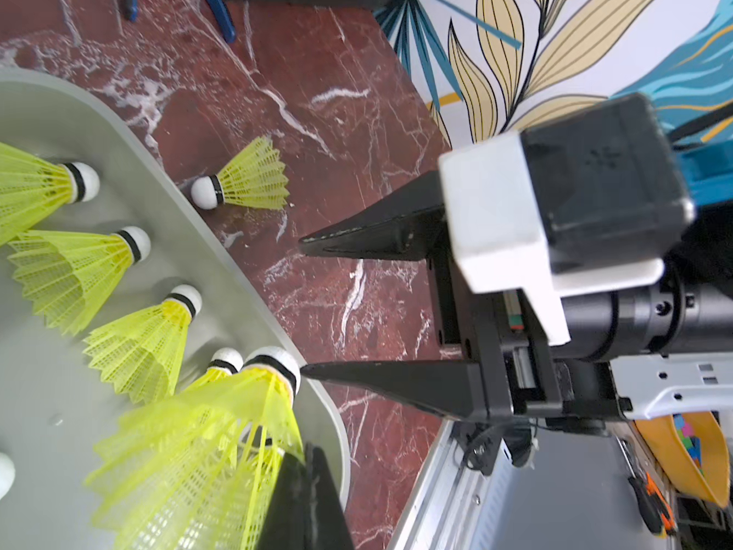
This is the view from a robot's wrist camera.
<question>If I'm looking through this camera, how far away is the loose shuttlecock at <243, 176> in millimeters?</question>
<answer>304 millimeters.</answer>
<question>The point at <676, 409> vs the box at <73, 128>, which is nearer the lens?</question>
<answer>The box at <73, 128>.</answer>
<question>Please determine whether the point at <377, 5> is closer to the camera than the point at <275, 513>. Return a boolean.</question>
<answer>False</answer>
<question>Which is closer to the camera if you compare the point at <636, 508> and the point at <199, 15>?</question>
<answer>The point at <199, 15>.</answer>
<question>How far is the point at <539, 235> from where the picture was taken in millimeters?</question>
<answer>93 millimeters.</answer>
